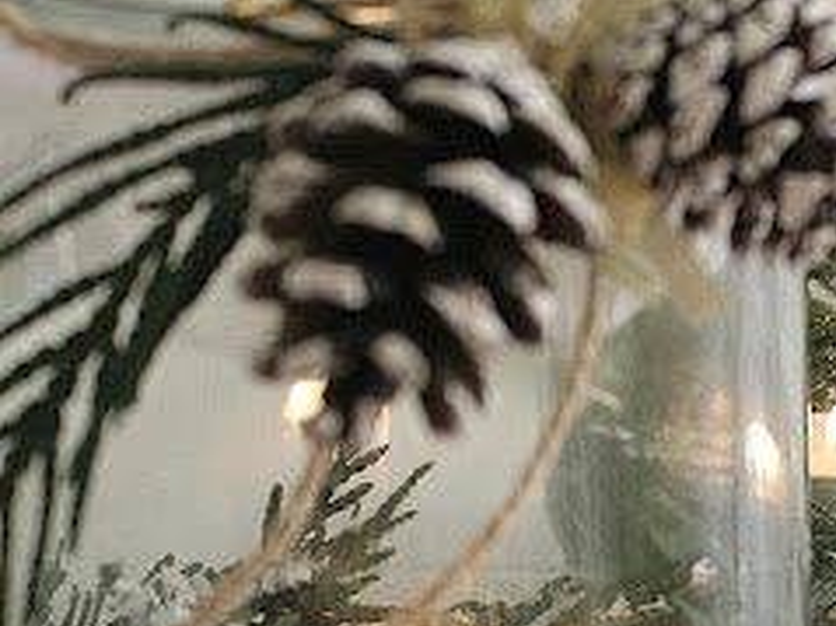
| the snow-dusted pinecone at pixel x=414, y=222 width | 5.1cm |
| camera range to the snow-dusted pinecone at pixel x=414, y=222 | 44.0cm |
